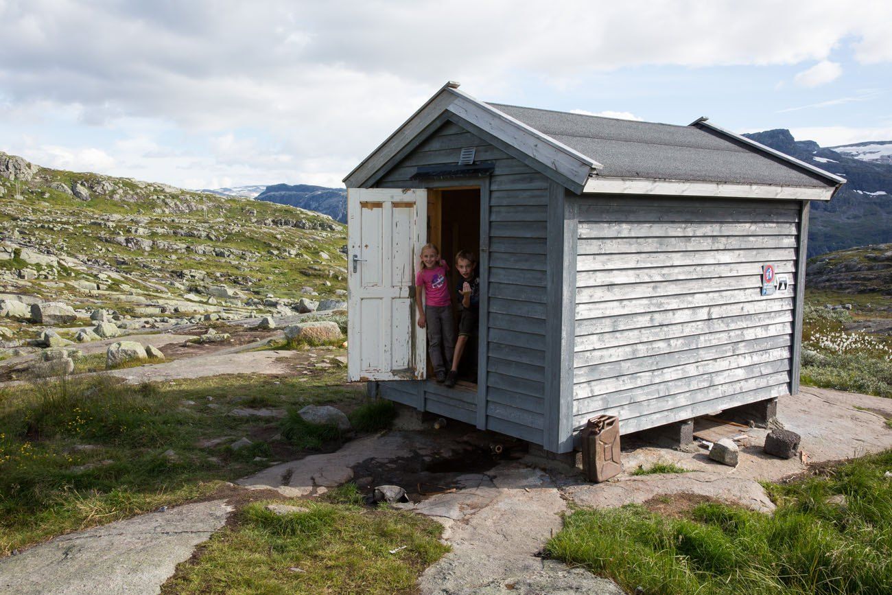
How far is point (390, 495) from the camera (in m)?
6.371
